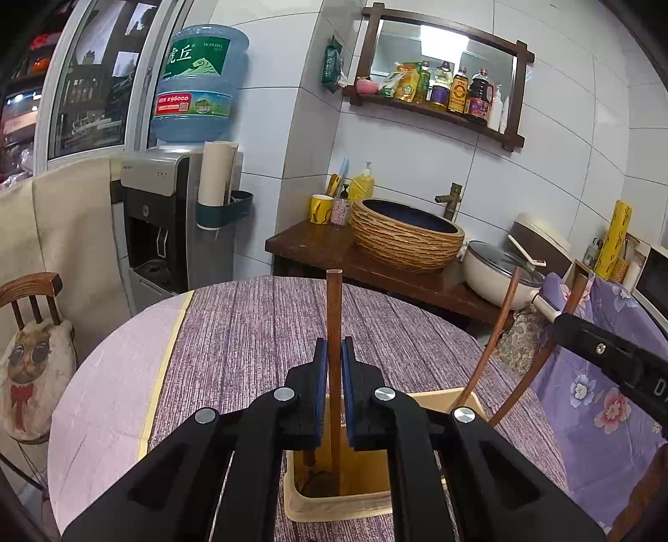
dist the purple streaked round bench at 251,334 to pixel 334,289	0.31 metres
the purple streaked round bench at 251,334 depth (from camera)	0.38 metres
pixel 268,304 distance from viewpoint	0.46 metres
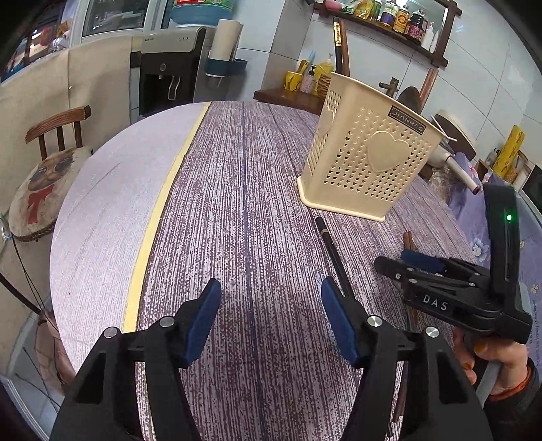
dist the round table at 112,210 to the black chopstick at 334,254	0.23 metres
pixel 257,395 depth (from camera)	0.10 metres
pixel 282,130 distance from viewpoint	0.39 metres
